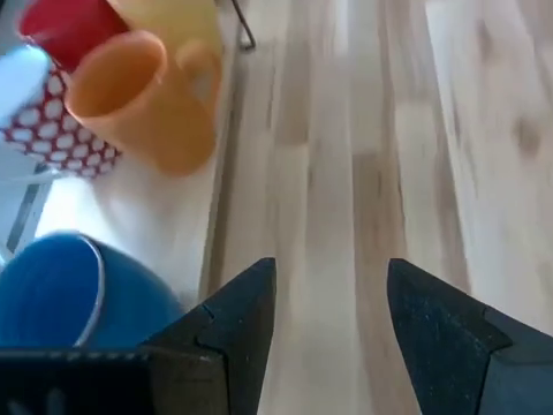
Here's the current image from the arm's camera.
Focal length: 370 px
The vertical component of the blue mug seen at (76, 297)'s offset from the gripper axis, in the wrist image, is 88 mm down.
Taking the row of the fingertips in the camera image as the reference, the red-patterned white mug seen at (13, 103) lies above it.
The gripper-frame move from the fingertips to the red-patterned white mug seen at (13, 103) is 237 mm to the left, 36 mm up and 202 mm forward.
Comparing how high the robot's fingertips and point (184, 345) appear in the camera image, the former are higher.
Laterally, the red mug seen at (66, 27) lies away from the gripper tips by 216 mm to the left.
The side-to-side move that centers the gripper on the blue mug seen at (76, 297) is 166 mm to the left.
